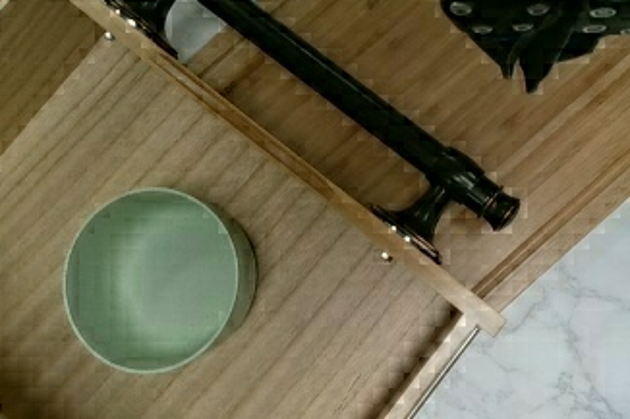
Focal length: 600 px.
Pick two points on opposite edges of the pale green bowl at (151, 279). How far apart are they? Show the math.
True span ≈ 11.2 cm
Opposite edges: (87, 348), (223, 213)
Apparent span = √((223 − 87)² + (348 − 213)²) = 192 px
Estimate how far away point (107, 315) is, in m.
0.388
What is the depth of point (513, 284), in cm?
41.5
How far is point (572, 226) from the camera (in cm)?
41.9
